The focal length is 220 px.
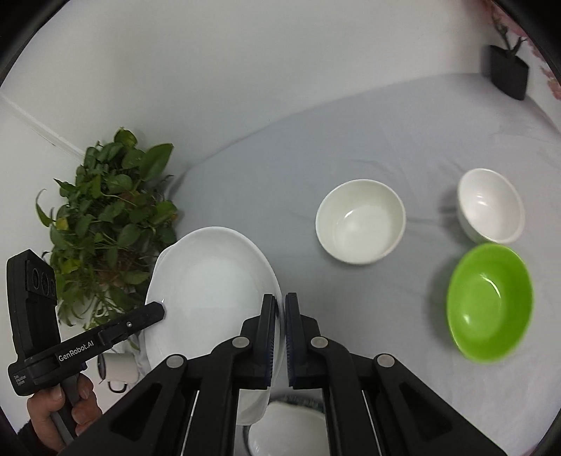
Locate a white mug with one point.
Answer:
[117, 367]

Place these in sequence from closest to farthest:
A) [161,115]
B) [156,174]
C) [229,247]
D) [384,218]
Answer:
[229,247]
[384,218]
[161,115]
[156,174]

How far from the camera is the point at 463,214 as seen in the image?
0.647ft

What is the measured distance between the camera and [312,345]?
0.078 metres

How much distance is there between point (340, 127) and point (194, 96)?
32.4 centimetres

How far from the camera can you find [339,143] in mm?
377

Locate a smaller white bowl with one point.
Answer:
(491, 207)

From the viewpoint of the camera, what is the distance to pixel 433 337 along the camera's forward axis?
20.9 cm

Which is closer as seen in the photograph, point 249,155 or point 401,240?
point 401,240

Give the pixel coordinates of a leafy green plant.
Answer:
[105,225]

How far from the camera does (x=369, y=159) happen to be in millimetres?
335

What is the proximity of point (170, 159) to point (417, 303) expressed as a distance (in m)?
0.681

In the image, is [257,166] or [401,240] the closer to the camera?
[401,240]

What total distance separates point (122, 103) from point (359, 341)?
675 mm

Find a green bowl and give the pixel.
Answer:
(491, 302)

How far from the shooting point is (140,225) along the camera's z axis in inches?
20.13

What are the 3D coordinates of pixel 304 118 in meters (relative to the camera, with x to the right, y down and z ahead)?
(0.055, -0.292, 0.444)

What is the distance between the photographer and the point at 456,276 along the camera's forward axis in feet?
0.626

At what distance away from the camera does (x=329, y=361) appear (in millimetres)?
68

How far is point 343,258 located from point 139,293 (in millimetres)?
558

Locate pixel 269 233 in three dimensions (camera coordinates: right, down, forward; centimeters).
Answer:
(-2.1, -1.8, 40.2)
